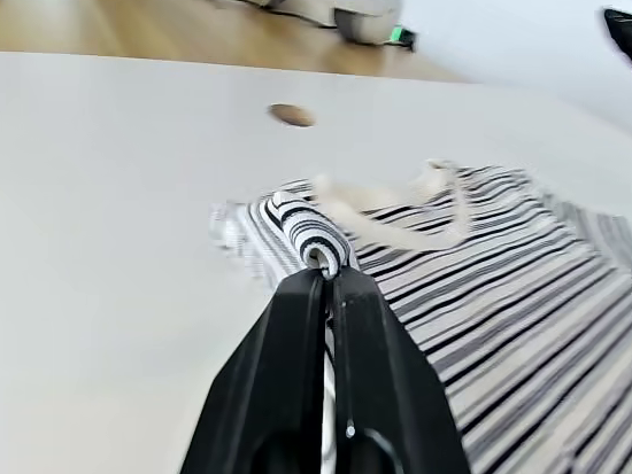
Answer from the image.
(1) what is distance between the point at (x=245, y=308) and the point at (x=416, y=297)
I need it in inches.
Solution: approx. 3.7 inches
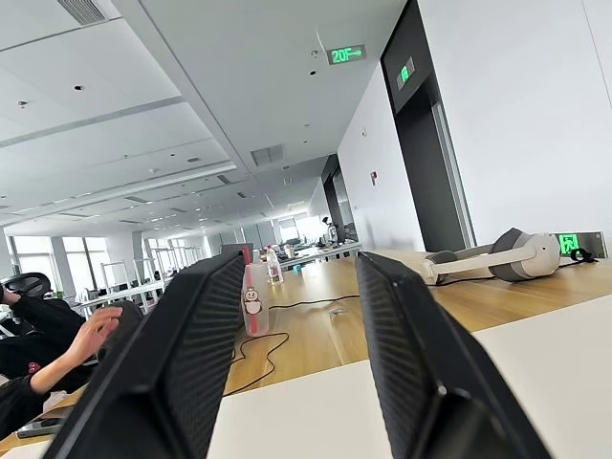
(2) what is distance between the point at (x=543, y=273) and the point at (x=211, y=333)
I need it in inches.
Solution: approx. 30.7 inches
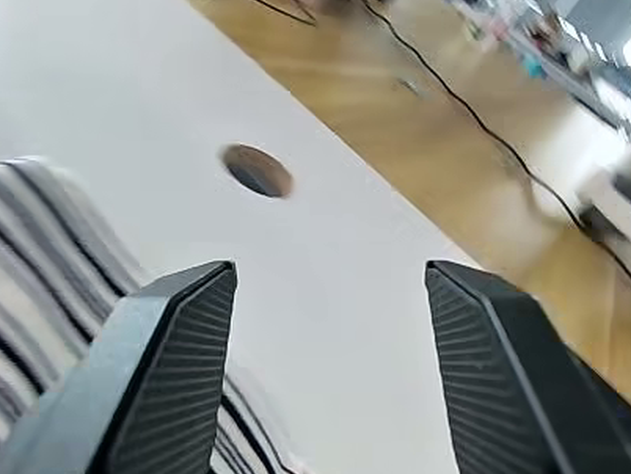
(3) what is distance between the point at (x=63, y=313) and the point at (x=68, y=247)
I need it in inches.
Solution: approx. 1.1 inches
